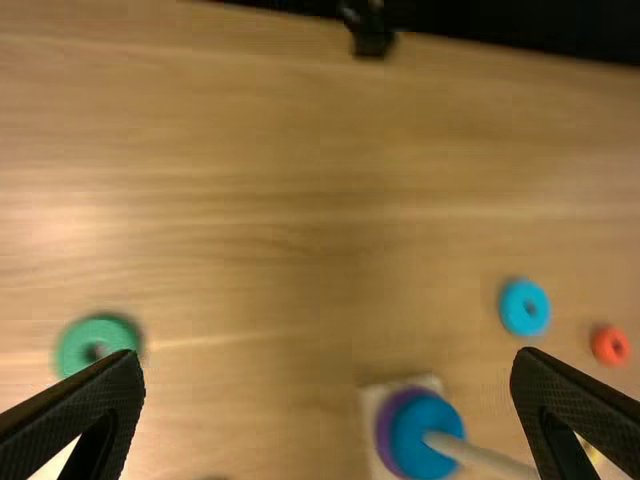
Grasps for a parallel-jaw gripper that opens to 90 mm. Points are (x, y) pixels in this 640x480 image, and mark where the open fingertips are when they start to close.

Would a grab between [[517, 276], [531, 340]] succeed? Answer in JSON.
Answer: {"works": true}

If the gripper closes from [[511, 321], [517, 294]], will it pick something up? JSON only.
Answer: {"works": false, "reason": "too_narrow"}

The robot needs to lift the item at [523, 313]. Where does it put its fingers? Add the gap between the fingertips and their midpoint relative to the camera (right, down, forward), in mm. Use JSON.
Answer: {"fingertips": [[512, 274], [525, 344]], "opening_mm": 79, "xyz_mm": [222, 80, 442]}

